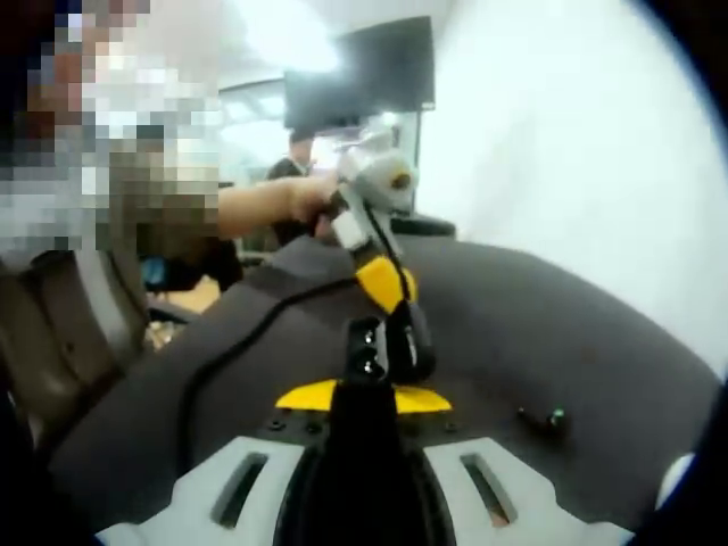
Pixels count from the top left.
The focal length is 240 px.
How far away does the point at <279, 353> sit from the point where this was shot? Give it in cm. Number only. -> 15.3
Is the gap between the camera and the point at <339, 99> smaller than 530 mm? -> no
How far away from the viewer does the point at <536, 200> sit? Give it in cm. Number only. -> 62.2
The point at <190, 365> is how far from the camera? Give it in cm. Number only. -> 12.1
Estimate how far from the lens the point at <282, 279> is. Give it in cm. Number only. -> 29.0
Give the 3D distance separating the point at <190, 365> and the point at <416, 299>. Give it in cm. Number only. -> 22.4
